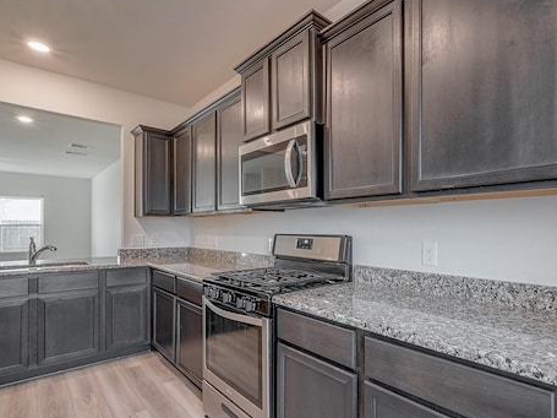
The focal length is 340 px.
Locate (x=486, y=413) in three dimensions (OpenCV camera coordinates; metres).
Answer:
(0.56, 0.55, 0.82)

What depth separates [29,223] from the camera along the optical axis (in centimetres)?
852

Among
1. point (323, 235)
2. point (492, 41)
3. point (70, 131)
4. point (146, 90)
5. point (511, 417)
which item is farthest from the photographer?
point (70, 131)

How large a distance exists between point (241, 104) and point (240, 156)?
0.37m

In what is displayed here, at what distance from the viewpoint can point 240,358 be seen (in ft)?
6.01

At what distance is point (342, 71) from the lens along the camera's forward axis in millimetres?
1688

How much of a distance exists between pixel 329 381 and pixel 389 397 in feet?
0.96

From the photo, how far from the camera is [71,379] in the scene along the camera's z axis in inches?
115

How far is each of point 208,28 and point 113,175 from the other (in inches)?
213

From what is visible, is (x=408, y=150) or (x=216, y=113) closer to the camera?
(x=408, y=150)

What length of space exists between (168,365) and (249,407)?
1.52 meters

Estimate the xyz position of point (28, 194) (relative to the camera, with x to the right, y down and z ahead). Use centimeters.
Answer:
(-553, -30, 846)

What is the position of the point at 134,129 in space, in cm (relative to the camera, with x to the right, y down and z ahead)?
(-148, -82, 384)

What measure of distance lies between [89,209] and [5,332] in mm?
6852

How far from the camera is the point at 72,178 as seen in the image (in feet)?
29.6

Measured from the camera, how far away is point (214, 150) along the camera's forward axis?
9.72 feet

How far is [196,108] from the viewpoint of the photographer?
4.21 metres

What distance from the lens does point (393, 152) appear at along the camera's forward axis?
142 centimetres

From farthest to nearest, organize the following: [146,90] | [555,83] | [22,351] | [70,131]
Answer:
[70,131] → [146,90] → [22,351] → [555,83]

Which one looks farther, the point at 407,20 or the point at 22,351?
the point at 22,351

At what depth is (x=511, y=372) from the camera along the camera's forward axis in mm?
771

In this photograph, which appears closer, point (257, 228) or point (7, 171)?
point (257, 228)

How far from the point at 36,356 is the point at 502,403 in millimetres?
3358
